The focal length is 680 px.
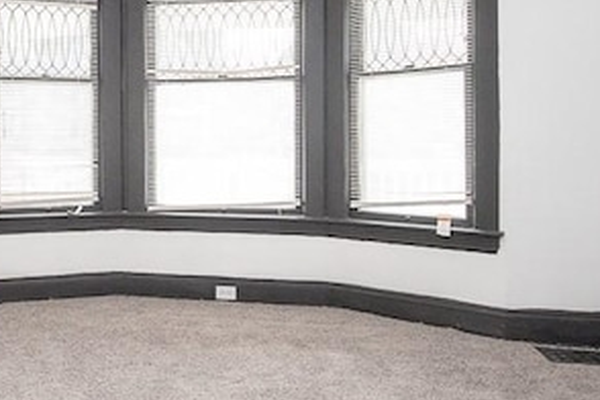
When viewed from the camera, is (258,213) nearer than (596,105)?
No

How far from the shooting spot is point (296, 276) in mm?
4523

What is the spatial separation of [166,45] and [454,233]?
2.13m

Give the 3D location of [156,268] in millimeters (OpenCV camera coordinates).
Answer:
(-973, 460, 4540)

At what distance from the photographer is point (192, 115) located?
4476 mm

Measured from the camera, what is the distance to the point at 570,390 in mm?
3239

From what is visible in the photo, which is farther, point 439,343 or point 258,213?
point 258,213

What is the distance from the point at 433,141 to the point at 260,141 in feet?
3.53

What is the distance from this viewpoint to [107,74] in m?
4.35

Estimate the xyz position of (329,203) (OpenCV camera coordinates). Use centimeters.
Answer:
(17, 1, 448)

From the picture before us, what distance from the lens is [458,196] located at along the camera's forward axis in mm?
4138

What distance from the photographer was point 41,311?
4.02 m

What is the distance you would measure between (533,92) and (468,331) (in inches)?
52.3

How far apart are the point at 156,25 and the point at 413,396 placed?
2.79 m

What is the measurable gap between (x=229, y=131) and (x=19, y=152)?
140 cm

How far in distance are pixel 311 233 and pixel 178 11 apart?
171 centimetres

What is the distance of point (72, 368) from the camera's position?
3087mm

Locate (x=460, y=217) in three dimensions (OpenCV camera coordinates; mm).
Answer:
(877, 84, 4153)

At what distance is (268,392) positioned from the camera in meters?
2.95

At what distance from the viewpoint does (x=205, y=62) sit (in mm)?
4453

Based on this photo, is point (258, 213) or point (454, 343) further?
point (258, 213)
